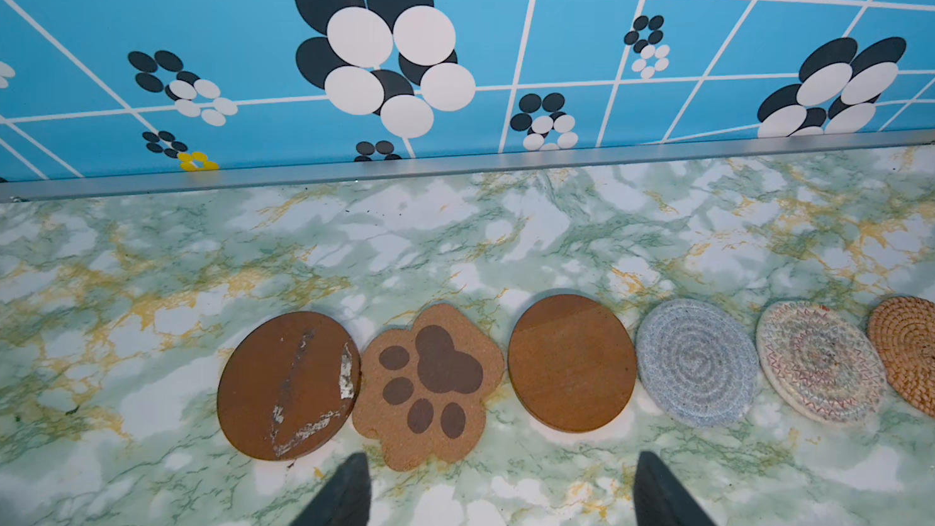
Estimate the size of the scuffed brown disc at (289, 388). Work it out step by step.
Actual size ≈ 11.3 cm
Endpoints: (244, 339), (332, 435)
Size in pixels = √((332 - 244)² + (435 - 339)²) = 130 px
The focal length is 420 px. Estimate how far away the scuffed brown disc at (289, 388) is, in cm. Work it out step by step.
Depth = focal length × actual size / size in pixels = 420 × 11.3 / 130 = 36.5 cm
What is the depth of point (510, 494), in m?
0.32
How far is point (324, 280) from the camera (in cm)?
40.4
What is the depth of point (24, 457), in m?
0.33
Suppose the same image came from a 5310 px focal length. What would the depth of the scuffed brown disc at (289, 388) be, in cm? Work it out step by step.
Depth = focal length × actual size / size in pixels = 5310 × 11.3 / 130 = 461.6 cm
